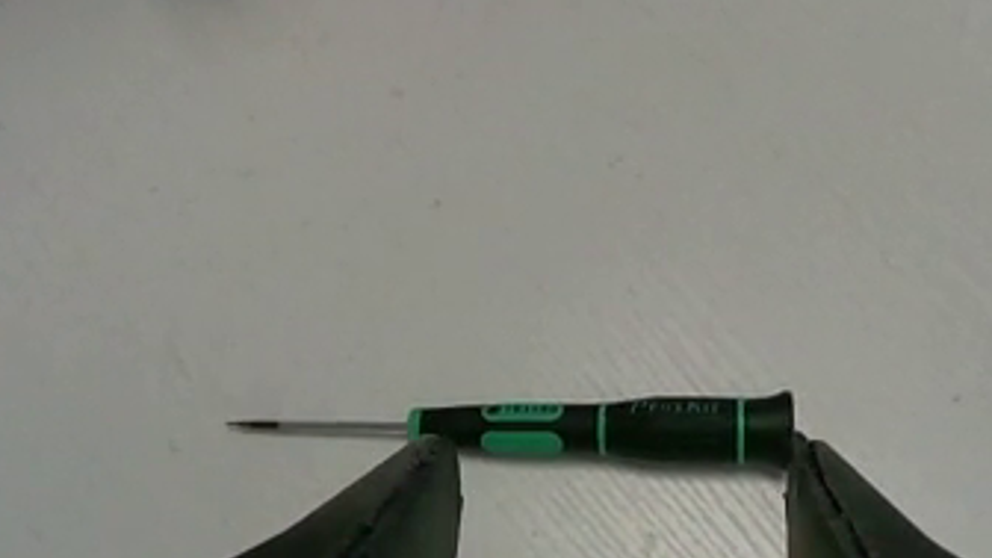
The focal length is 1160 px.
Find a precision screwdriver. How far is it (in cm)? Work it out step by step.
Position in the image: (656, 426)
Endpoints: (237, 431), (792, 431)
Apparent size = 792 - 237 = 555 px
Actual size ≈ 14.5 cm
Depth = focal length · actual size / apparent size = 1160 · 14.5 / 555 = 30.3 cm
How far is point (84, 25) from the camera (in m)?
0.359
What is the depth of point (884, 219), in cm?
32.9
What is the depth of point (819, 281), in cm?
32.1
